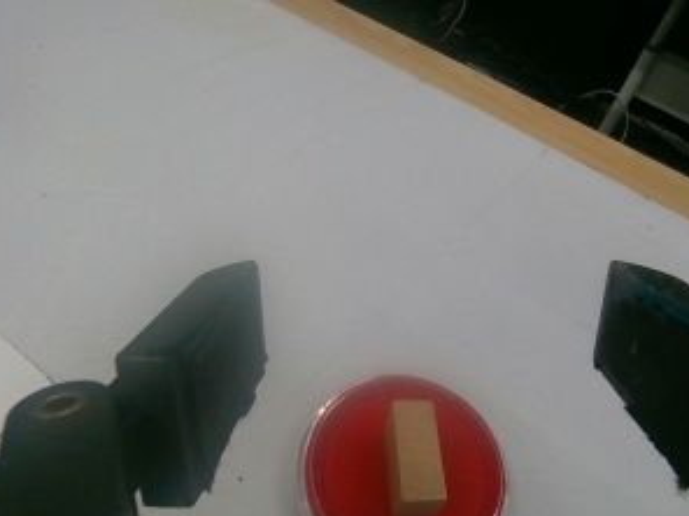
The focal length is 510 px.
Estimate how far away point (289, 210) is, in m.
0.290
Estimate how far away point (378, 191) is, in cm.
31.5
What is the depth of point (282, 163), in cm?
31.7
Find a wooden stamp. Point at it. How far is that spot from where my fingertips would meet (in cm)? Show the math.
Where the fingertips would meet: pixel (430, 308), depth ≈ 11.2 cm
Wooden stamp: pixel (417, 459), depth ≈ 16.6 cm
Ahead = object depth - fingertip depth = 16.6 - 11.2 = 5.4 cm
Right of the fingertips ≈ 0.0 cm
Down from the fingertips ≈ 5.3 cm
Distance = √(ahead² + right² + down²) = √(5.4² + 0.0² + 5.3²) = 7.6 cm
